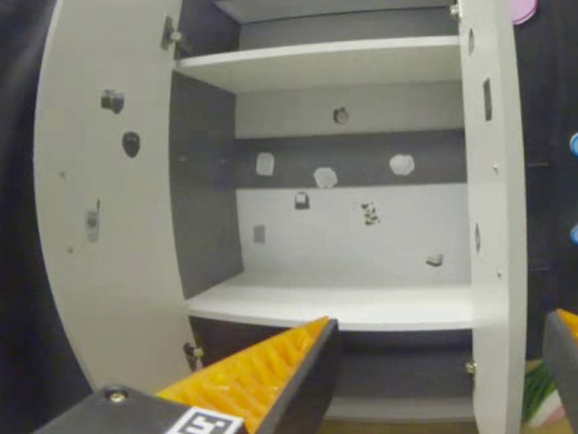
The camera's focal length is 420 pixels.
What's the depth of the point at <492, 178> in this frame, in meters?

roughly 0.319 meters

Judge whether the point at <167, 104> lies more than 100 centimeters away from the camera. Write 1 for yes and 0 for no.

0

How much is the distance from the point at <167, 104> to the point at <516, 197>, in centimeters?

roughly 54.3 centimeters

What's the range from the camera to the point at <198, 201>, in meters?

roughly 0.759 meters

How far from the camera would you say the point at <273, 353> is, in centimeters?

roughly 13.9 centimeters

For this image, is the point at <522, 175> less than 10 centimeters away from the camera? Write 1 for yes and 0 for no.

0

